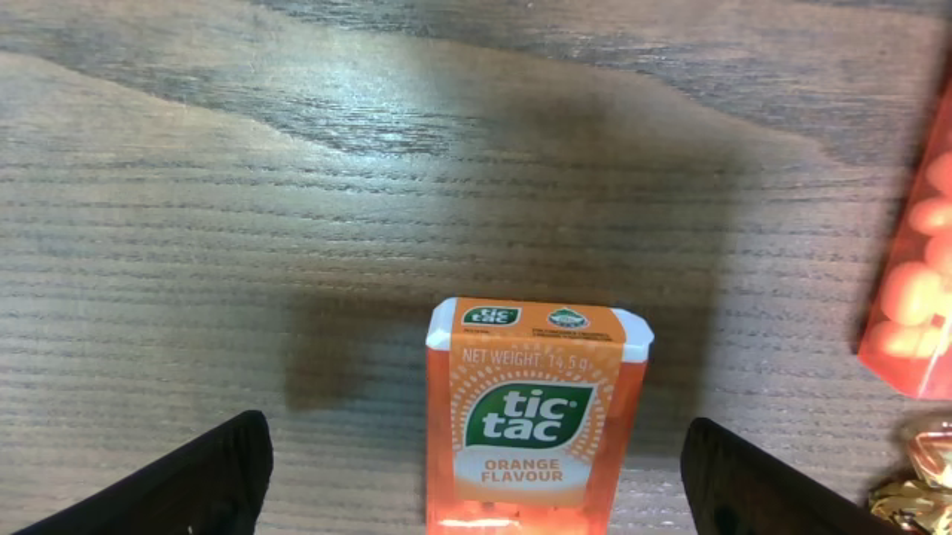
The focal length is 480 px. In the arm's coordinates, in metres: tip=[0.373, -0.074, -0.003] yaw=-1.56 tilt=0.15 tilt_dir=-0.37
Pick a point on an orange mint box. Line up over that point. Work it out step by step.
Orange mint box: pixel (537, 416)
Where the gripper would land: (466, 446)
Error right in the picture ≈ 0.013 m
Error up in the picture ≈ 0.010 m
Picture right, in the arm's axes = (cos(yaw), sin(yaw)) = (cos(-1.56), sin(-1.56)) = (0.011, -1.000)
Picture up, in the arm's axes = (-sin(yaw), cos(yaw)) = (1.000, 0.011)
Move = error right × picture right + error up × picture up = 0.013 × (0.011, -1.000) + 0.010 × (1.000, 0.011) = (0.010, -0.013) m
New position = tip + move = (0.373, -0.074) + (0.010, -0.013) = (0.383, -0.087) m
Length of the move = √(0.010² + (-0.013)²) = 0.016 m
Lined up to begin with (within 0.02 m)? 0.016 < 0.02, so yes
